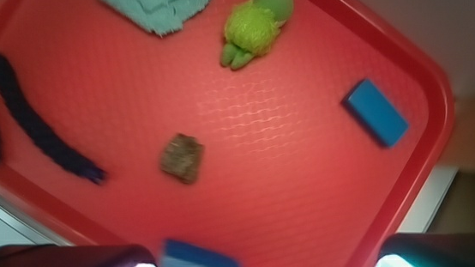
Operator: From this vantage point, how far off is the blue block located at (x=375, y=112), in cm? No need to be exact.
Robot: Roughly 27 cm
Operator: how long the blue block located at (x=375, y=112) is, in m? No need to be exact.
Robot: Roughly 0.07 m
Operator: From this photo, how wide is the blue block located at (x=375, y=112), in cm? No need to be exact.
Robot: Roughly 3 cm
